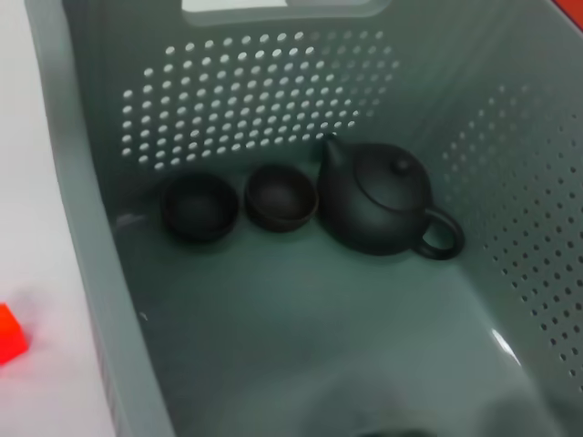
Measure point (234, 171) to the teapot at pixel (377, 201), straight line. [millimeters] 96 millimetres
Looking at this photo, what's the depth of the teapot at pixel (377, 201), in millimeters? 341 millimetres
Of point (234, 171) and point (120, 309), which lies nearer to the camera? point (120, 309)
